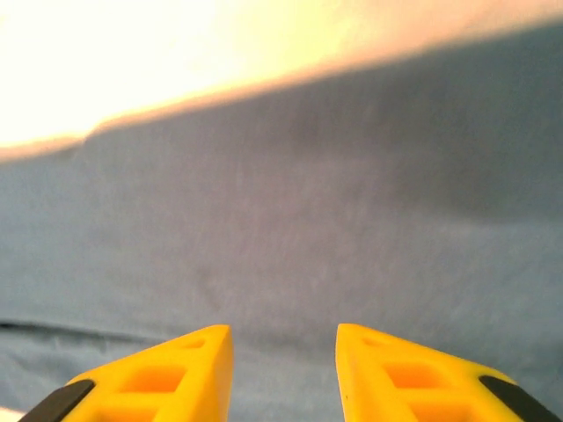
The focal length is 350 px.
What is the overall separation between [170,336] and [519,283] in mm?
168

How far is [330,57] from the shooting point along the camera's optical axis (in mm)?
114

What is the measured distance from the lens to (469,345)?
0.419 feet

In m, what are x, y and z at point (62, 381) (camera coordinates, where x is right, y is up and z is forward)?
(-0.159, -0.125, 0.253)

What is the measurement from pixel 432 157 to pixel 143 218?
5.27 inches

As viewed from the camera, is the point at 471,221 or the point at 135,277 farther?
the point at 135,277

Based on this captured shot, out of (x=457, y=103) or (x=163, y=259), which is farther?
(x=163, y=259)

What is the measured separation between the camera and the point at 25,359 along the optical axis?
0.836 ft

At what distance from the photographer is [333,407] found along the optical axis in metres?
0.165

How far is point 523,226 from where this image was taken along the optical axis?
107 millimetres

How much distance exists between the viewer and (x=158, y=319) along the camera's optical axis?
0.193 meters

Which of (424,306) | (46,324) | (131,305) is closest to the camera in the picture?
(424,306)

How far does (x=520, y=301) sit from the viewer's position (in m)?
0.115

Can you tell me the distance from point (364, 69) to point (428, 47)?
1.9 cm

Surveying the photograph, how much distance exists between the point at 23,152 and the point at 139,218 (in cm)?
8.6

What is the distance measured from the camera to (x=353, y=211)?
12.8cm

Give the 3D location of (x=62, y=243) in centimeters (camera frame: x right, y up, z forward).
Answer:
(-12.9, -1.9, 20.6)

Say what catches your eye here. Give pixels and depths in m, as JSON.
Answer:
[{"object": "cloth", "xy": [308, 229], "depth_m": 0.138}]
